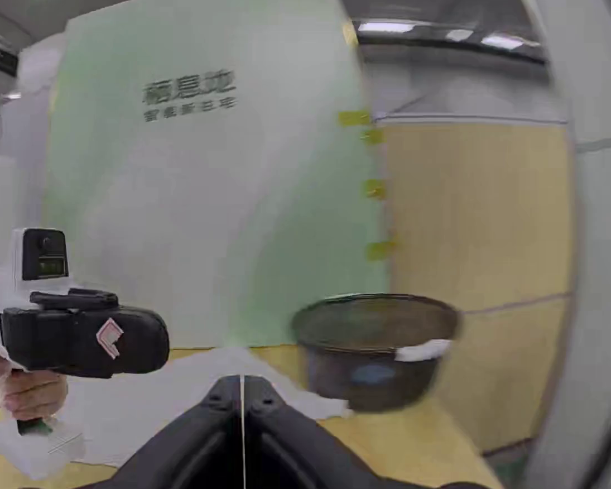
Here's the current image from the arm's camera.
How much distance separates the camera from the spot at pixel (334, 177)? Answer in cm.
About 93.7 centimeters.
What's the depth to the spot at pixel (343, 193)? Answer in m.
About 0.937 meters.
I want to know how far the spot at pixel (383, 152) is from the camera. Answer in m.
About 0.970 meters.
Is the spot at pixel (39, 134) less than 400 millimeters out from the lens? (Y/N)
N.
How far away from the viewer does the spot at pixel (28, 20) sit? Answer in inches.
About 118.1 inches.
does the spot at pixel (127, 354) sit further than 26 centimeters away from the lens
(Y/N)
N.
